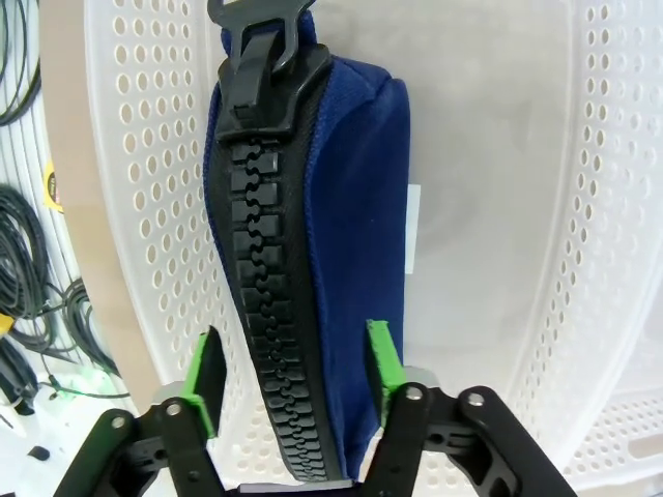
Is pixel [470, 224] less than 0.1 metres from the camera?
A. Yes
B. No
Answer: B. No
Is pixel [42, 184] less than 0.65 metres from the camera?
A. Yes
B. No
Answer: A. Yes
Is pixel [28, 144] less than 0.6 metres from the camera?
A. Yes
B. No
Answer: A. Yes
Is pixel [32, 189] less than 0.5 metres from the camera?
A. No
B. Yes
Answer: B. Yes
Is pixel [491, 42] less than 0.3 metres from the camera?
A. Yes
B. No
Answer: A. Yes
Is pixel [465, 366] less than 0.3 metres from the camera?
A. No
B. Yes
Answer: B. Yes
